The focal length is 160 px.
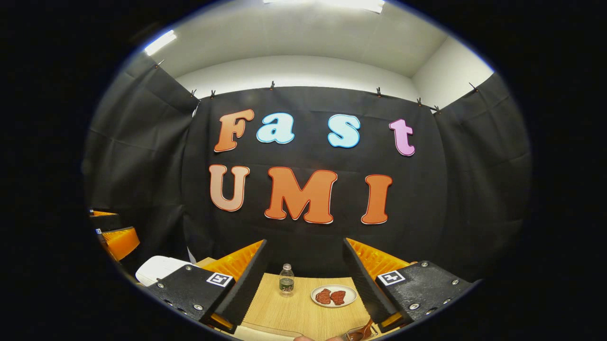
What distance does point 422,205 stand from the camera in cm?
70.1

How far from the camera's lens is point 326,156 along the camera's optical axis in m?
0.792

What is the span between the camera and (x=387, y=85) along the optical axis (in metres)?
1.014

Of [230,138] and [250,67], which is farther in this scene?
[250,67]

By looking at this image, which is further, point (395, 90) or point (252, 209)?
point (395, 90)

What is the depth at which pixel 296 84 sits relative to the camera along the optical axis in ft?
3.120

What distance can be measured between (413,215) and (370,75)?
53.45 inches

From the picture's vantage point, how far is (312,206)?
2.474 ft

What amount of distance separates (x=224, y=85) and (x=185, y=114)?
46.8cm

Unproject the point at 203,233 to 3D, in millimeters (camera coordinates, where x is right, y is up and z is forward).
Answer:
(-667, -450, 760)

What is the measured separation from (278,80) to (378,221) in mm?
1283

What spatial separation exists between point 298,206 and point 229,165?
488 mm

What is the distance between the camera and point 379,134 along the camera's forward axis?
2.601 feet

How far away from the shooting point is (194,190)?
772mm

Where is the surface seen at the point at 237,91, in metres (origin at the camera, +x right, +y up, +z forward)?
(-0.505, 0.695, 0.901)

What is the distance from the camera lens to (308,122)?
0.832 m

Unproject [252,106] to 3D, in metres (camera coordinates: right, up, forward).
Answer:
(-0.345, 0.500, 0.874)

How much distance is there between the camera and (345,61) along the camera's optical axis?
1.108 m

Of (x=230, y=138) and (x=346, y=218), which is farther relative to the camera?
(x=230, y=138)

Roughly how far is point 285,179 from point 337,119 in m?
0.492

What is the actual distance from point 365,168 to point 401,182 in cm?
23.9
